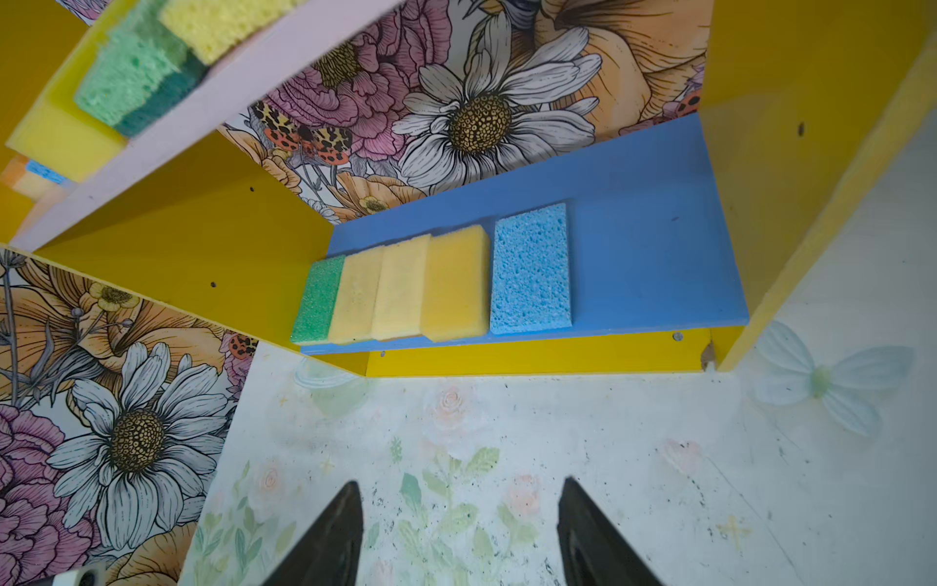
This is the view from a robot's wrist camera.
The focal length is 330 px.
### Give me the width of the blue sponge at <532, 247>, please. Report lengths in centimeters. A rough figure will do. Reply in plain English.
A gripper closing on the blue sponge at <532, 247> needs an opening of about 7 cm.

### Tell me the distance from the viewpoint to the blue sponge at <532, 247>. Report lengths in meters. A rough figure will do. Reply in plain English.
The estimated depth of the blue sponge at <532, 247> from the camera is 0.32 m.

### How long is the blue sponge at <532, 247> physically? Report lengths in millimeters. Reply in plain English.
End to end, the blue sponge at <532, 247> spans about 120 mm.

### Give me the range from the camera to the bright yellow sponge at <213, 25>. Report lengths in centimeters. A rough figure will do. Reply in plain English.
Seen from the camera, the bright yellow sponge at <213, 25> lies at a depth of 10 cm.

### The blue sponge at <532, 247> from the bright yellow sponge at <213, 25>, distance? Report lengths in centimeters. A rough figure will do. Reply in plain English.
The blue sponge at <532, 247> and the bright yellow sponge at <213, 25> sit about 27 cm from each other.

